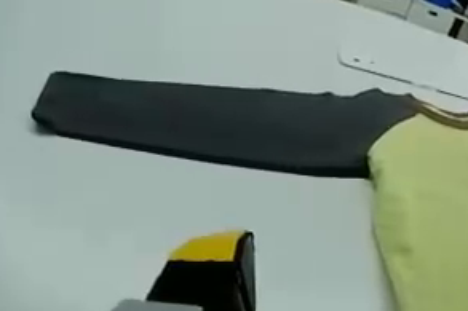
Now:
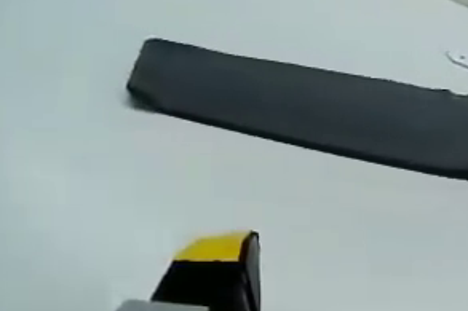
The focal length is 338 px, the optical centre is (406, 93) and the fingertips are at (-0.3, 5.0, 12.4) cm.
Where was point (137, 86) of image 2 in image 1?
[41, 114]
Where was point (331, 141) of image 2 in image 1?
[217, 151]
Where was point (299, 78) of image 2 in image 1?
[189, 96]
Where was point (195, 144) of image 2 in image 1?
[95, 164]
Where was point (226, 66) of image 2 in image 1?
[124, 90]
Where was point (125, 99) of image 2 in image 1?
[29, 126]
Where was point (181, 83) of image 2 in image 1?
[82, 109]
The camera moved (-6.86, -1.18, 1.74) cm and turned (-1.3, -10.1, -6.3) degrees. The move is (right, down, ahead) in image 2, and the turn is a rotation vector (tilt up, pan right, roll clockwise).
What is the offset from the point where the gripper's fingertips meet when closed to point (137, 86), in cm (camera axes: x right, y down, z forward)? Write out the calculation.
Same point in image 1: (41, 114)
Lens distortion: too large to triangulate
Depth ≈ 18.3 cm
Right of the camera ≈ -19.1 cm
Down from the camera ≈ -0.5 cm
From the fingertips = (right, down, depth) - fingertips = (-19.1, -0.5, 18.3) - (-0.3, 5.0, 12.4) = (-18.8, -5.5, 5.9) cm
Between the fingers? no
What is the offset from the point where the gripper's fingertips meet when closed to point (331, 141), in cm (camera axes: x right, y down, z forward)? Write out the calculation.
Same point in image 1: (217, 151)
Lens distortion: too large to triangulate
Depth ≈ 24.2 cm
Right of the camera = (x - centre x) × depth / focal length = (331 - 406) × 24.2 / 338 = -5.4 cm
Down from the camera = (y - centre y) × depth / focal length = (141 - 93) × 24.2 / 338 = 3.4 cm
From the fingertips = (right, down, depth) - fingertips = (-5.4, 3.4, 24.2) - (-0.3, 5.0, 12.4) = (-5.1, -1.6, 11.8) cm
Between the fingers? no
